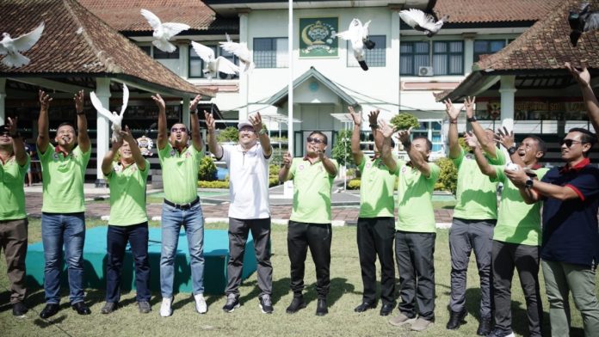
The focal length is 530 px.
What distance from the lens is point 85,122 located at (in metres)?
5.54

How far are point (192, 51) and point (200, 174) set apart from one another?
27.5ft

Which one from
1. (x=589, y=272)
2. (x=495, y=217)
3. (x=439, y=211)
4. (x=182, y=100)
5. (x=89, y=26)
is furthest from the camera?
(x=182, y=100)

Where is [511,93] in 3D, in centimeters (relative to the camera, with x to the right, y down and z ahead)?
(629, -223, 1559)

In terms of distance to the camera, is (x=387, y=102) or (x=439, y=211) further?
(x=387, y=102)

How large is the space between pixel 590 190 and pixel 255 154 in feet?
10.7

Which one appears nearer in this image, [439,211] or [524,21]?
[439,211]

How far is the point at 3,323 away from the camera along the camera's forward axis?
5145 mm

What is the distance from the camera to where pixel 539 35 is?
48.3ft

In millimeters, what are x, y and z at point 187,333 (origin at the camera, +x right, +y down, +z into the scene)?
(-1056, 1550, 4945)

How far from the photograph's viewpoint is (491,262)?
487cm

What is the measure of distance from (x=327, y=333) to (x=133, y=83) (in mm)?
14670

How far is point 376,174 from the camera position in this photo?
227 inches

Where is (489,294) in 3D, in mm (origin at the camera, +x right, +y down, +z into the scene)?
(1821, 1210, 5047)

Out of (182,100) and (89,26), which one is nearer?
(89,26)

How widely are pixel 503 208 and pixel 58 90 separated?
18920mm

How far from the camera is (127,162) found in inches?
227

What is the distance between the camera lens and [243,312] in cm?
559

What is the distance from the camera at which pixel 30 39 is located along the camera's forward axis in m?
5.43

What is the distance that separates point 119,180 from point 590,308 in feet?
15.1

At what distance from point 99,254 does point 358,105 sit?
63.0 feet

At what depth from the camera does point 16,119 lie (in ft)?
17.1

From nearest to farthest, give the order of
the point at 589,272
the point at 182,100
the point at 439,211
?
the point at 589,272 < the point at 439,211 < the point at 182,100
